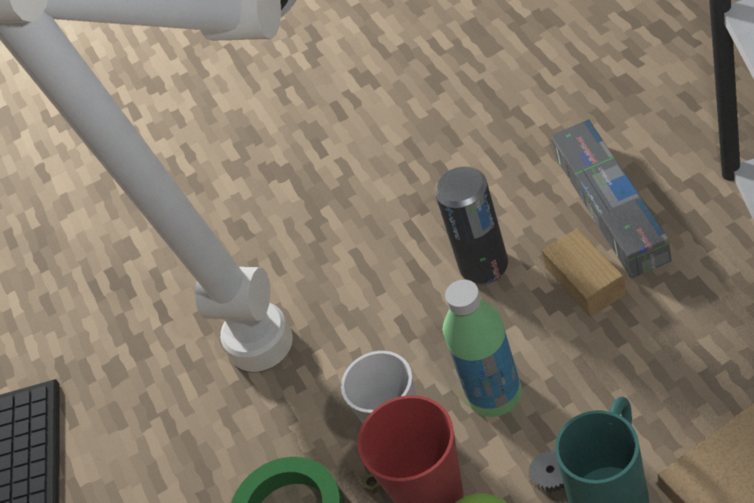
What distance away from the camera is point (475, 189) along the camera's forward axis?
131.8 cm

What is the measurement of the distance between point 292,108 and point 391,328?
37.6 cm

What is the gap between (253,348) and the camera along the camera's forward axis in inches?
54.72

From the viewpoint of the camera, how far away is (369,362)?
128.6 cm

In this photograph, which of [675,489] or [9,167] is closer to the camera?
[675,489]

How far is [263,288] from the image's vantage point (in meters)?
1.363

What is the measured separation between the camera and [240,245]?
1.533m

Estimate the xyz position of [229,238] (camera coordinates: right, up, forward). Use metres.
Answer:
(-0.169, 0.015, 1.544)

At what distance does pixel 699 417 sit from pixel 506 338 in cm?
19.5

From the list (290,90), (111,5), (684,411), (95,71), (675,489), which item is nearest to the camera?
(111,5)

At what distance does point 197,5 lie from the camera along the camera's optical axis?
1123mm

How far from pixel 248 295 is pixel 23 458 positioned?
30.2cm

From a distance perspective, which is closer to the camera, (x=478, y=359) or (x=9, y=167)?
(x=478, y=359)

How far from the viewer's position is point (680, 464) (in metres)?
1.199

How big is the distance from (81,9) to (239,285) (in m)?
0.390

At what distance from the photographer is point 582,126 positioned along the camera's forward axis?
1466 millimetres

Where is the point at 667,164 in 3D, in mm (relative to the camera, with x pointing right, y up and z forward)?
(313, 94, 1454)
